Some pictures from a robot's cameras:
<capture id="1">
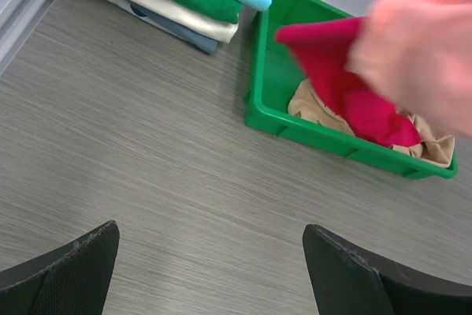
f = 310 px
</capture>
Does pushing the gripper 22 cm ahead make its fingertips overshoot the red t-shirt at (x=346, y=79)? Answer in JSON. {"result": false}
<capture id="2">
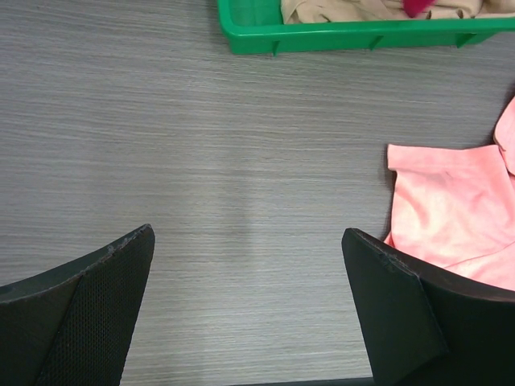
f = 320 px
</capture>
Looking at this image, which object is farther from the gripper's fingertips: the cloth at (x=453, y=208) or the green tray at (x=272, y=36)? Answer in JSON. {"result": "cloth"}
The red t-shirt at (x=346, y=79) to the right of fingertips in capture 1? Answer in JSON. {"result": true}
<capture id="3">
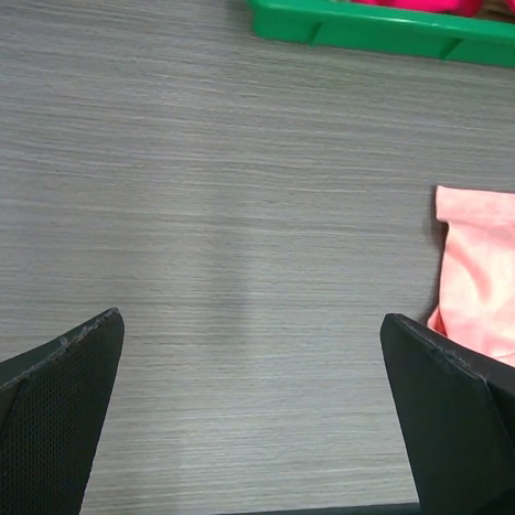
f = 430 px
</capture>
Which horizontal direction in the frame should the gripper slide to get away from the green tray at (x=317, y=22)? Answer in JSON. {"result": "left"}
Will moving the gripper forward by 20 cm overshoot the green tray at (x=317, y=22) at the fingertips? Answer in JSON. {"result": false}
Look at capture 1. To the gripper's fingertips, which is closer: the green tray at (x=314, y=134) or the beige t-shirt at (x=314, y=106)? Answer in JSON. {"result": "green tray"}
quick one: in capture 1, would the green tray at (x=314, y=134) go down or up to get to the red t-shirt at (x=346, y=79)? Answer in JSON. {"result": "up"}
